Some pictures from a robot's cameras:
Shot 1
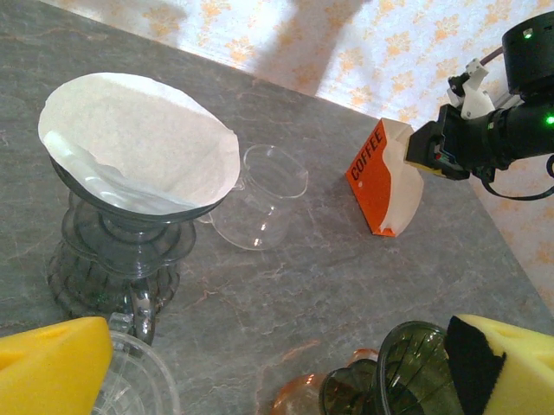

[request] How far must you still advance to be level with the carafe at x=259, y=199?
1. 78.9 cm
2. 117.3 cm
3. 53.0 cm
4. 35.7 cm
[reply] 4
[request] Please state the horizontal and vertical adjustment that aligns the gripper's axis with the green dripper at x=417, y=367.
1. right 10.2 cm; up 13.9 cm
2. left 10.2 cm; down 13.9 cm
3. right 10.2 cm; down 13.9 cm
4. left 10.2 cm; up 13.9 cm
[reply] 3
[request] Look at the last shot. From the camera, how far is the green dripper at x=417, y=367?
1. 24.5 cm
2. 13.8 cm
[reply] 1
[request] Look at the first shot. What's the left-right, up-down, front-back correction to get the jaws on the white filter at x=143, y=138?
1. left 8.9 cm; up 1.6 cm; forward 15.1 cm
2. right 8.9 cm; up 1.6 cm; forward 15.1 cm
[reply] 1
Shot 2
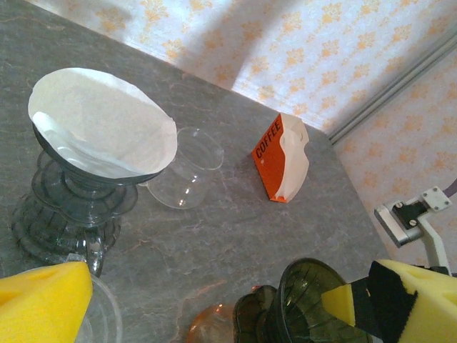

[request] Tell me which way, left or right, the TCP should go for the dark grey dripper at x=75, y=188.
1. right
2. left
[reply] 2
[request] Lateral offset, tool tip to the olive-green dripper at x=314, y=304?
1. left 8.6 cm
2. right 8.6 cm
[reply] 2
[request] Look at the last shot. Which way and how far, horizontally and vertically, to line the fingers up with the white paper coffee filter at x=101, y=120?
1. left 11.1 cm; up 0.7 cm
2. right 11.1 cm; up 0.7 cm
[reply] 1
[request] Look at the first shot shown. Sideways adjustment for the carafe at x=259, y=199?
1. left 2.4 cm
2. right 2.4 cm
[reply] 1
